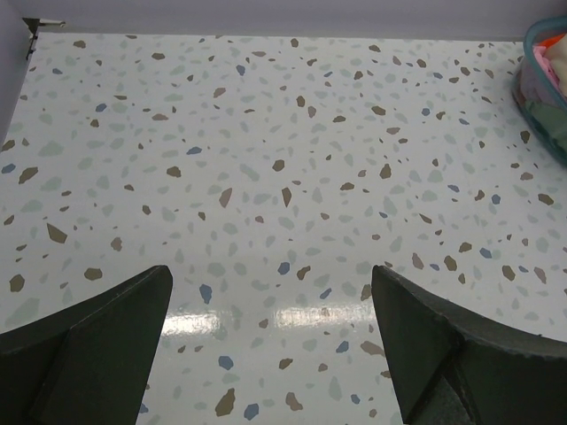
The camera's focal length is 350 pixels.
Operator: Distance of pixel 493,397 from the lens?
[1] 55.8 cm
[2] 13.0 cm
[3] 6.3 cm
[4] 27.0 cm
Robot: 3
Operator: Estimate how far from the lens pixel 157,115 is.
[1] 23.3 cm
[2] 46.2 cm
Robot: 2
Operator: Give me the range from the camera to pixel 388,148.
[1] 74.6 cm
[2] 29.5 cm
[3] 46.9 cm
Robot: 3
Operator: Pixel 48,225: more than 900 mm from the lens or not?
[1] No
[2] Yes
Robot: 1
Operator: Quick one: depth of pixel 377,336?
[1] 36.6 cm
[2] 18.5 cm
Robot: 1
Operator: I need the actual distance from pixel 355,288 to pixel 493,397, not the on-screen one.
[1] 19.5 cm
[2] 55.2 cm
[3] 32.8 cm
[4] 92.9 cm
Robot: 3
